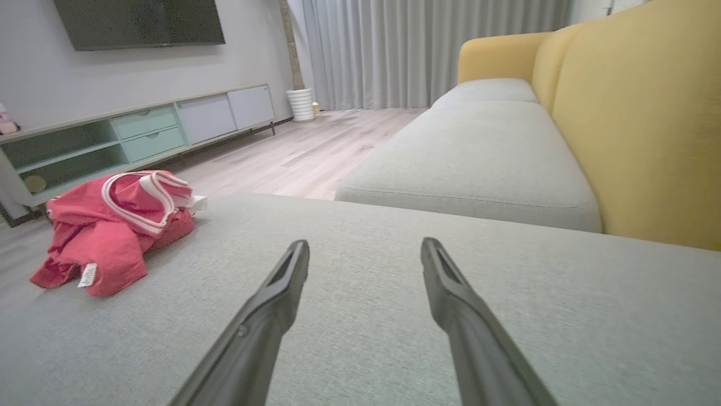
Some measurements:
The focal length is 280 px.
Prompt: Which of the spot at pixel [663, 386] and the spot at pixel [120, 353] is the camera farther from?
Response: spot at pixel [120, 353]

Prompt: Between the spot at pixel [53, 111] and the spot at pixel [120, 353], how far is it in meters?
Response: 2.40

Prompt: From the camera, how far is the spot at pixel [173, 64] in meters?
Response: 2.31

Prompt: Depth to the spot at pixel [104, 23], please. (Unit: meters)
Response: 1.78

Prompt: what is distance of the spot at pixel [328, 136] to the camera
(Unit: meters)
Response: 2.69

